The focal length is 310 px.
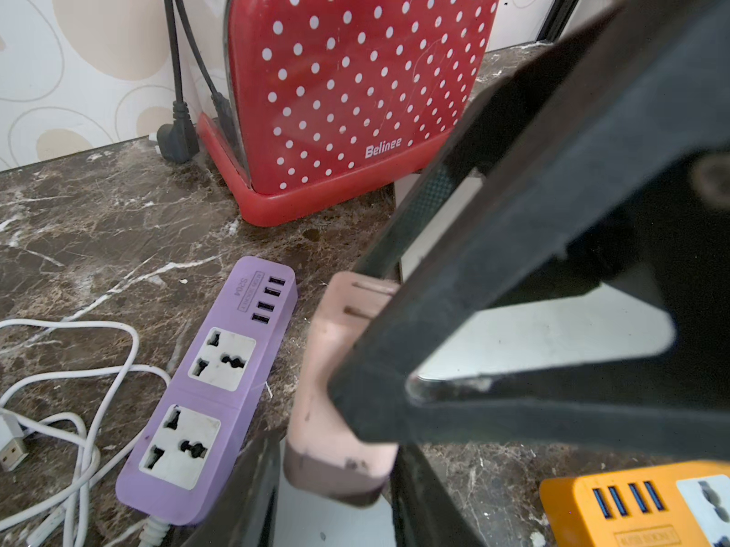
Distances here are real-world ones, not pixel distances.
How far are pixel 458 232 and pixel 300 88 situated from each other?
208mm

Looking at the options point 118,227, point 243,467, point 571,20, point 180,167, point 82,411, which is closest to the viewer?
point 243,467

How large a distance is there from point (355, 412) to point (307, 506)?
5.90 inches

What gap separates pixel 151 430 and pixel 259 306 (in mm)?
94

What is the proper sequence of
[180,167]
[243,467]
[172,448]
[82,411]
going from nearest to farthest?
[243,467], [172,448], [82,411], [180,167]

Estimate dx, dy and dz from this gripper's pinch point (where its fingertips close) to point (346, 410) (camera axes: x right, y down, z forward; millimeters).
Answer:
(7, -25, -34)

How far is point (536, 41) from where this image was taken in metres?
0.635

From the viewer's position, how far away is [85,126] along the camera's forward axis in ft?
1.112

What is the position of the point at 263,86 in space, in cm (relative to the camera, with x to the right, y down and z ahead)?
(-6.8, -11.7, 19.7)

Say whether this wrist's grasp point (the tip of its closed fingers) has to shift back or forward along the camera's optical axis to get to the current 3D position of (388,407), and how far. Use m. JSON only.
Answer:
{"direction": "back", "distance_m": 0.035}

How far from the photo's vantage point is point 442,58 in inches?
10.65

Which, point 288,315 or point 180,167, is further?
point 180,167

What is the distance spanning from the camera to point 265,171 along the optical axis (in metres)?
0.246

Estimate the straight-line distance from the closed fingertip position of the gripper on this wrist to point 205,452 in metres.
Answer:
0.112

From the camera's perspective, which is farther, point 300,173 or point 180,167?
point 180,167

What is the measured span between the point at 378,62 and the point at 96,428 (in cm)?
30.1

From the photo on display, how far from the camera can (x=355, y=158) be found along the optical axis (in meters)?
0.286

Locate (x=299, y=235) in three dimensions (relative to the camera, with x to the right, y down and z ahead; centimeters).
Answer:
(-6.5, -3.4, 29.5)

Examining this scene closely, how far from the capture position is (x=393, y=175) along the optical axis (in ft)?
1.073

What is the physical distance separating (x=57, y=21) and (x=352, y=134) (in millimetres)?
326

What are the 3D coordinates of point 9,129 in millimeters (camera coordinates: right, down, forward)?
(-400, -153, 302)

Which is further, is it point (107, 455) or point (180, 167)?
point (180, 167)

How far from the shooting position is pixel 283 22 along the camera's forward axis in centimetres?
17.9

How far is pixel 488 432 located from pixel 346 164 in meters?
0.259

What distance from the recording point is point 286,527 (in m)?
0.163

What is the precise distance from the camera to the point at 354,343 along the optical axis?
6.1 cm

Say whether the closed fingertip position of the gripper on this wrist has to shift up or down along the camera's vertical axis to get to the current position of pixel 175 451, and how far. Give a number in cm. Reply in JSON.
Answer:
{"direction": "down", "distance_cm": 4.3}
